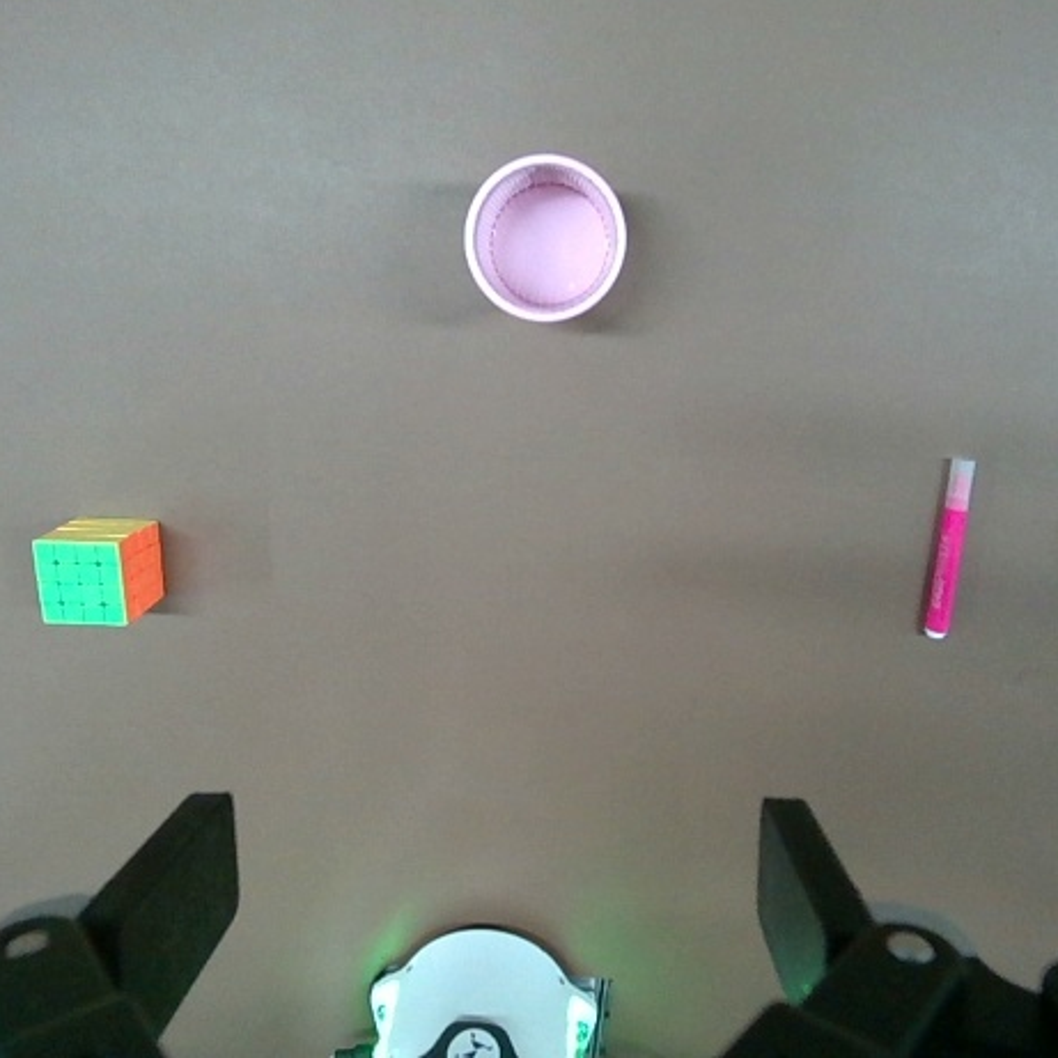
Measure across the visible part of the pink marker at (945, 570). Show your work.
True size ≈ 12.9 cm
Edges: (936, 636), (962, 457)
Apparent size = √((962 - 936)² + (636 - 457)²) = 181 px
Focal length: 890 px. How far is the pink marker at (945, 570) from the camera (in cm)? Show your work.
Depth = focal length × true size / apparent size = 890 × 12.9 / 181 = 63.4 cm
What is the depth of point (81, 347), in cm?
61.2
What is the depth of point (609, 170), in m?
0.570
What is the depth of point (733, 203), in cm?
57.3
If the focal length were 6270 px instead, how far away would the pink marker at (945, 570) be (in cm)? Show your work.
Depth = focal length × true size / apparent size = 6270 × 12.9 / 181 = 446.9 cm
